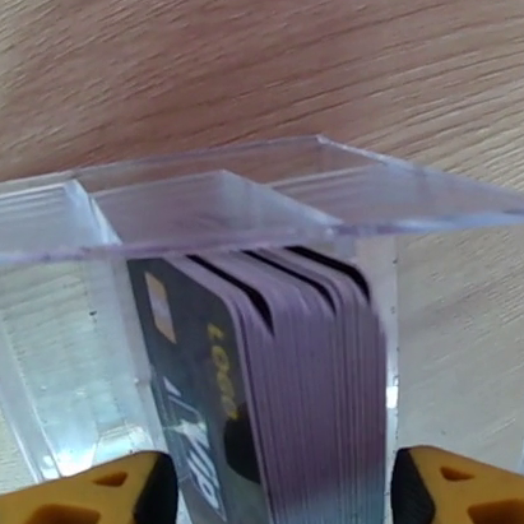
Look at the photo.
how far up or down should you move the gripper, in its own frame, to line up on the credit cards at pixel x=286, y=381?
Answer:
Up by 2.8 centimetres
